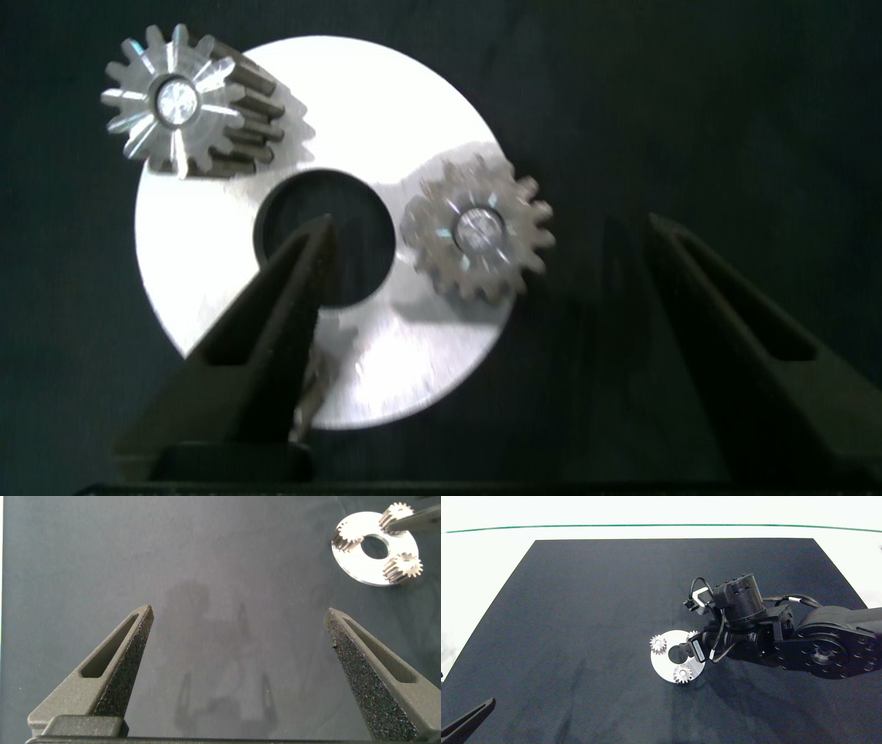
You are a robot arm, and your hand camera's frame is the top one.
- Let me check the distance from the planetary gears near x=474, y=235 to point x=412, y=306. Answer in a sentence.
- I'd say 0.046 m.
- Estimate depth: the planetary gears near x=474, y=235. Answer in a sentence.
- The planetary gears near x=474, y=235 sit about 0.126 m away.
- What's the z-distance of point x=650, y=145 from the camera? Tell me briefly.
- Estimated at 0.154 m.
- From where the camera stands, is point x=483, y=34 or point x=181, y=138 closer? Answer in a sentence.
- Pretty sure it's point x=181, y=138.
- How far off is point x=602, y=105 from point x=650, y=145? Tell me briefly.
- roughly 0.022 m
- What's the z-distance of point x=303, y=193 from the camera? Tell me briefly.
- 0.162 m from the camera.
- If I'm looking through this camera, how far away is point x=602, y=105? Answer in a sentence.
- The camera is 0.154 m from point x=602, y=105.
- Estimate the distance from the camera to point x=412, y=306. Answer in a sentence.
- I'd say 0.159 m.
